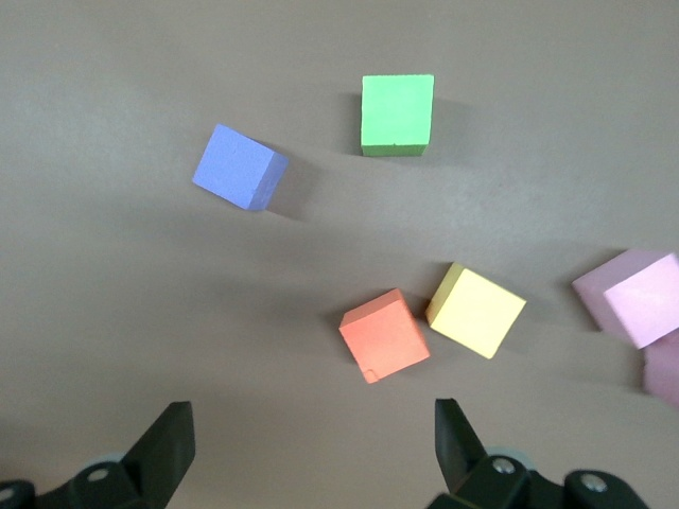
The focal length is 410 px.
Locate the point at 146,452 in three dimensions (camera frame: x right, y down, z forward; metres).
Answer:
(-0.055, 0.055, 0.115)

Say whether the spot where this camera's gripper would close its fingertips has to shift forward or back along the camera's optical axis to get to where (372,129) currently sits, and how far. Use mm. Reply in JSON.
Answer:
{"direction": "forward", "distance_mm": 190}

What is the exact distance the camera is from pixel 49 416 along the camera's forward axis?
0.474 meters

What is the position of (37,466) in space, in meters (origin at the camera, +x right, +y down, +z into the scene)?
(-0.359, 0.248, 0.481)

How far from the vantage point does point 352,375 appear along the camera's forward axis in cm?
43.5

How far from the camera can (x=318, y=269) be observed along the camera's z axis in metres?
0.430

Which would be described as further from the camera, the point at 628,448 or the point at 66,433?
the point at 66,433

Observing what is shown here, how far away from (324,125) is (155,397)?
1.154ft

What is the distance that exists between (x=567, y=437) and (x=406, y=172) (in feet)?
1.040

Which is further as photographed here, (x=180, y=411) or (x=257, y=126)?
(x=257, y=126)

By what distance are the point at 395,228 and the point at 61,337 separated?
1.303 ft

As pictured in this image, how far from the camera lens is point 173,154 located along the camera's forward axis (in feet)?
1.429

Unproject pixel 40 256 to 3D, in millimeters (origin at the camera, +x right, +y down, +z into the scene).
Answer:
(-340, 0, 459)

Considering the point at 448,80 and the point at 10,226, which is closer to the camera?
the point at 448,80

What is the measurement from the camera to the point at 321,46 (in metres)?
0.411

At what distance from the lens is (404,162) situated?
1.353ft

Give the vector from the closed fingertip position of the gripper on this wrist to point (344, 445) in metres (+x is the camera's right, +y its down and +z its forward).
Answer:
(0.013, 0.146, 0.278)

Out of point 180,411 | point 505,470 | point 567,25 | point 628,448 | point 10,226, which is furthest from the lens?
point 10,226

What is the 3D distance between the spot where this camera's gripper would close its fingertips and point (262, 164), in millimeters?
254

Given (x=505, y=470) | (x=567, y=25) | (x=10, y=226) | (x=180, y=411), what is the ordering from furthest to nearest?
(x=10, y=226)
(x=567, y=25)
(x=180, y=411)
(x=505, y=470)

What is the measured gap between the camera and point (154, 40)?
428 mm

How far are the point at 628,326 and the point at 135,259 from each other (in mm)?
484

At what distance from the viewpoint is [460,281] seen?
0.355 m

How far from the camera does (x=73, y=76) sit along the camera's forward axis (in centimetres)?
44.0

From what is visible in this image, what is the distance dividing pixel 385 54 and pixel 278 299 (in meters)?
0.272

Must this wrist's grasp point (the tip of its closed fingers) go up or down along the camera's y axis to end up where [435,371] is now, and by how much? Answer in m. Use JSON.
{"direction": "down", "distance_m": 0.060}

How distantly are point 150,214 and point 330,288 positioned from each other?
0.695 ft
